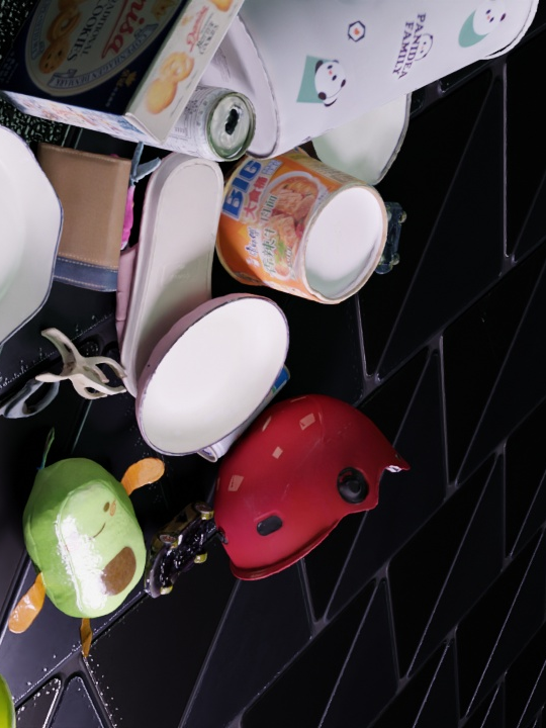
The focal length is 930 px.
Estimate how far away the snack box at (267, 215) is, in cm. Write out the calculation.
Edges: (296, 149), (296, 295)
Physical size parallel to the image plane ~ 15.6 cm
Apparent size = 295 - 149 = 146 px
Depth = focal length * physical size / apparent size = 930 * 15.6 / 146 = 99.4 cm
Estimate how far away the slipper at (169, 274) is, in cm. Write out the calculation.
Edges: (162, 161), (135, 393)
Physical size parallel to the image plane ~ 23.0 cm
Apparent size = sqrt((162 - 135)**2 + (393 - 161)**2) = 234 px
Depth = focal length * physical size / apparent size = 930 * 23.0 / 234 = 91.4 cm
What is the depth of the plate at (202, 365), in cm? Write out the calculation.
Edges: (276, 304), (147, 445)
Physical size parallel to the image plane ~ 19.6 cm
Apparent size = sqrt((276 - 147)**2 + (445 - 304)**2) = 191 px
Depth = focal length * physical size / apparent size = 930 * 19.6 / 191 = 95.4 cm
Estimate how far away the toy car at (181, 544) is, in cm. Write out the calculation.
Edges: (144, 587), (215, 520)
Physical size parallel to the image plane ~ 11.0 cm
Apparent size = sqrt((215 - 144)**2 + (587 - 520)**2) = 98 px
Depth = focal length * physical size / apparent size = 930 * 11.0 / 98 = 104.4 cm
